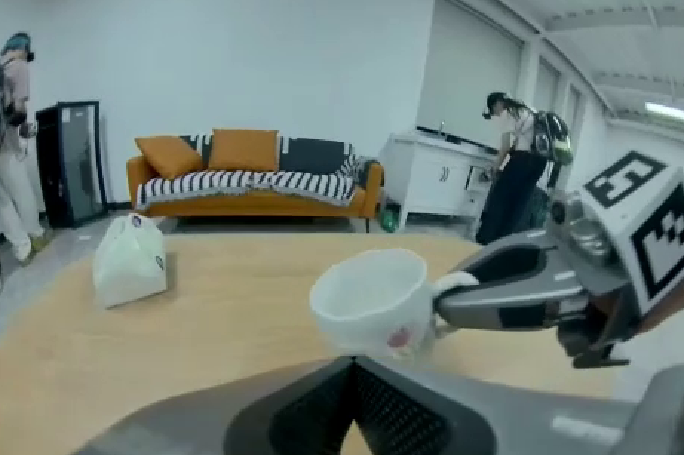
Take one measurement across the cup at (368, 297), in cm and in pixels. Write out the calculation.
Physical span ~ 12.6 cm
Edge pixels: (320, 278), (450, 331)
Apparent span = sqrt((450 - 320)**2 + (331 - 278)**2) = 140 px
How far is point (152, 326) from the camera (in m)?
0.205
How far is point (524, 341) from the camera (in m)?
0.269
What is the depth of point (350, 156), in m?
1.863
